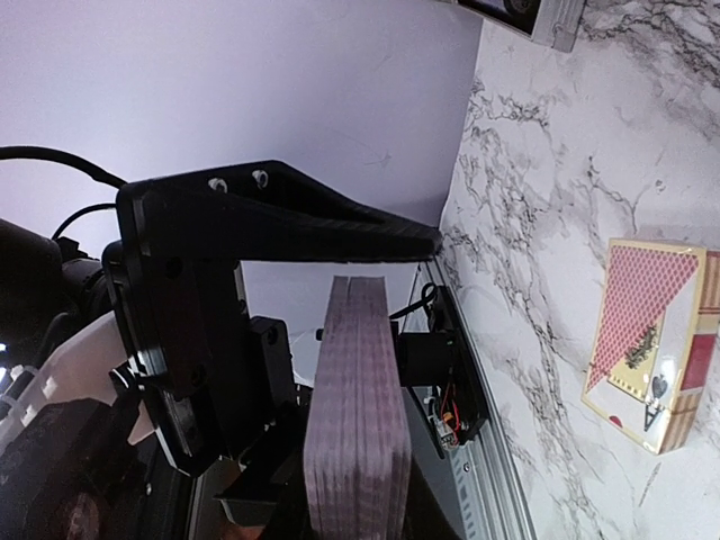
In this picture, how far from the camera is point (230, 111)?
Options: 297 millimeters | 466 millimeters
466 millimeters
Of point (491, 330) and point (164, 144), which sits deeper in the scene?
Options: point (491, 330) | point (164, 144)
point (164, 144)
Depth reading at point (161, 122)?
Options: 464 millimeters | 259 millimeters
464 millimeters
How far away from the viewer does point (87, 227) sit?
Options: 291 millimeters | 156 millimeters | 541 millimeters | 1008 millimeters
541 millimeters
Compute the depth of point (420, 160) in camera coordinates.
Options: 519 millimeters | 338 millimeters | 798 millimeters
519 millimeters
